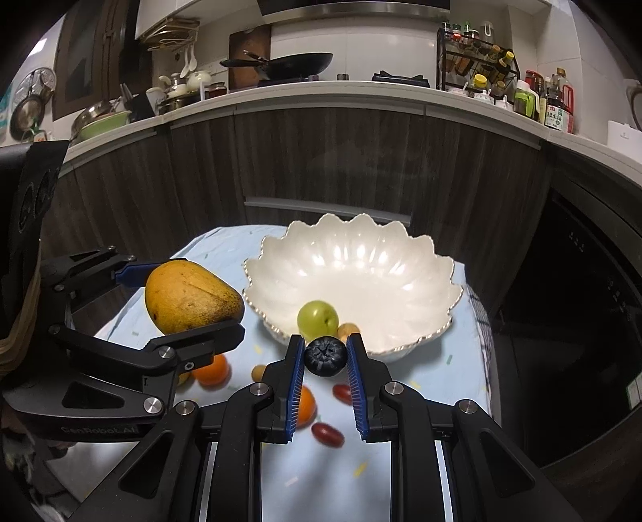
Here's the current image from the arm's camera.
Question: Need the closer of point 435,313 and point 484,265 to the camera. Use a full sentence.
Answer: Measured from the camera, the closer of point 435,313 and point 484,265 is point 435,313.

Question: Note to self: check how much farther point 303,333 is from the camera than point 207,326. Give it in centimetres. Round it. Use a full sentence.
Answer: How much farther point 303,333 is than point 207,326 from the camera: 16 cm.

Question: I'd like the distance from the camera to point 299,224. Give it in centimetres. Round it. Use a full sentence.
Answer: The estimated depth of point 299,224 from the camera is 40 cm.

